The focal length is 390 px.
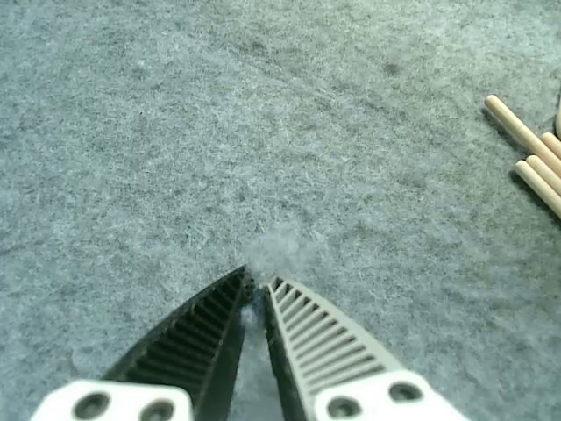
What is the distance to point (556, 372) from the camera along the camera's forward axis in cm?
15.0

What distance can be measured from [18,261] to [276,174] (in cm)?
11.3

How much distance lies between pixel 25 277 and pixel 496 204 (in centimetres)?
20.0

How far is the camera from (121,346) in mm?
153

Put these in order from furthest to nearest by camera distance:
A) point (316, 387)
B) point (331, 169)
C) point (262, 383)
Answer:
point (331, 169), point (262, 383), point (316, 387)

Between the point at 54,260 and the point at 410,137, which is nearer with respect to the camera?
the point at 54,260

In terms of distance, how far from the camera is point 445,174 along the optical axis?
17.8 centimetres

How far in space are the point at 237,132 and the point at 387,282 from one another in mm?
95

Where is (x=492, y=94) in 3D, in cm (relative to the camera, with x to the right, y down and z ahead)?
(10.2, -5.6, 19.2)

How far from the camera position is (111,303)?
0.16 meters

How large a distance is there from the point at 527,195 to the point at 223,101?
0.14m

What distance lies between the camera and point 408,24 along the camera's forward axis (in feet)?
0.68

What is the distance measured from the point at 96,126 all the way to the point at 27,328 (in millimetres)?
91

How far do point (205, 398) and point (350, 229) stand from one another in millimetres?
104

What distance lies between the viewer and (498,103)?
0.18m

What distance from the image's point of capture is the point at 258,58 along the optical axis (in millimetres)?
198

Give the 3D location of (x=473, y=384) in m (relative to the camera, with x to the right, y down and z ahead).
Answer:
(0.073, 0.065, 0.149)

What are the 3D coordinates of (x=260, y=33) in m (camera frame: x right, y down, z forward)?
(-0.010, -0.091, 0.203)

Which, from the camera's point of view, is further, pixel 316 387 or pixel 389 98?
pixel 389 98

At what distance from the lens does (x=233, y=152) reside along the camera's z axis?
0.18 m

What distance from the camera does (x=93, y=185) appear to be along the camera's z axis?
0.572 ft

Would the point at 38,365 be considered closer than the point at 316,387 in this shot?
No

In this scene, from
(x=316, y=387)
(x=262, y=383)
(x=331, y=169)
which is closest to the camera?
(x=316, y=387)
